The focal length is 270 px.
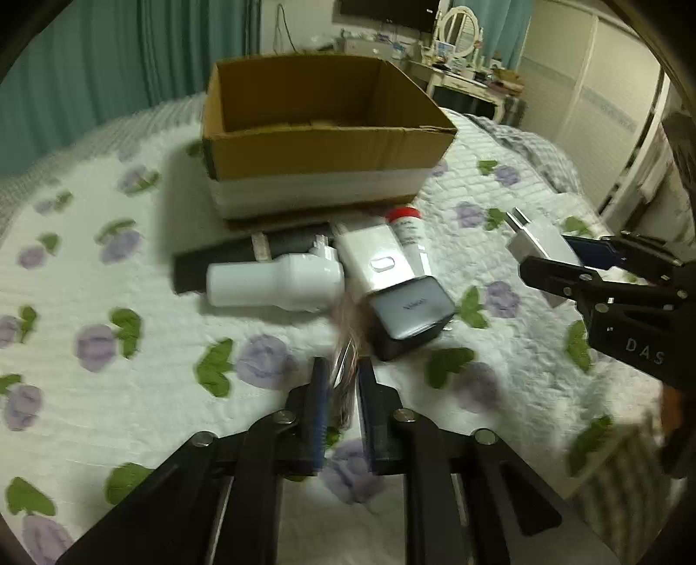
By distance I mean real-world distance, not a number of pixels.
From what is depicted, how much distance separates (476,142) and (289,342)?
41.0cm

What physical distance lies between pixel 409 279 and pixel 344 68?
28.9 cm

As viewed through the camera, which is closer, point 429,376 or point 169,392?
point 169,392

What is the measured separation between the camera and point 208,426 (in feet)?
0.463

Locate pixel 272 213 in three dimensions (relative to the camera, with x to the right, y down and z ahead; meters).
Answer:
(-0.058, -0.076, 0.228)

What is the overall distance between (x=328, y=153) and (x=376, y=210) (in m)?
0.107

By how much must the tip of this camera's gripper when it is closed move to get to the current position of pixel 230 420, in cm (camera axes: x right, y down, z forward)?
(-6.8, 4.4, 1.8)

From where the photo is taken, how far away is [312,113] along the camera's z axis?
308mm

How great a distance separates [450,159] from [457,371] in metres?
0.289

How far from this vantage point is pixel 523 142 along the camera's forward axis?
31.9 cm

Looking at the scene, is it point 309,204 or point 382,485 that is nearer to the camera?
point 382,485

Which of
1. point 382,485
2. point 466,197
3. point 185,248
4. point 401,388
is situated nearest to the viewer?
point 382,485

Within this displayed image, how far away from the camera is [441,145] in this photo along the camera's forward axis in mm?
201

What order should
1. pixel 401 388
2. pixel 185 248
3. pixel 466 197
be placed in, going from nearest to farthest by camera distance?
pixel 401 388 < pixel 185 248 < pixel 466 197

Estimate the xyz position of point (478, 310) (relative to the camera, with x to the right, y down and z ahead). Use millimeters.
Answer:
(128, 13, 220)

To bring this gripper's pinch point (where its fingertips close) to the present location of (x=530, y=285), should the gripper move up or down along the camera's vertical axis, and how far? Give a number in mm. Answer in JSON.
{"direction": "up", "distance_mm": 42}

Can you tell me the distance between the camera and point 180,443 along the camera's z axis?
127 millimetres

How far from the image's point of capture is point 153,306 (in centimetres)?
17.8

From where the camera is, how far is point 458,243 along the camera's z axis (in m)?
0.259

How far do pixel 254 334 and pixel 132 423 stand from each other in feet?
0.371

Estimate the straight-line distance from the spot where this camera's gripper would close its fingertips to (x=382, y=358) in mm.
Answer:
71

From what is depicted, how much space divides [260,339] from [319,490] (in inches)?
4.41

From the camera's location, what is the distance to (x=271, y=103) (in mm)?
274

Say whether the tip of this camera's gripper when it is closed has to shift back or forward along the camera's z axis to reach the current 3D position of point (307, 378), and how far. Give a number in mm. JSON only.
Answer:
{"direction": "forward", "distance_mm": 48}

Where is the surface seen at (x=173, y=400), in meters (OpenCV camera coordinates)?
(-0.108, 0.069, 0.143)

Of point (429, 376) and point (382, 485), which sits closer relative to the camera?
point (382, 485)

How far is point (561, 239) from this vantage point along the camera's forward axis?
0.130 meters
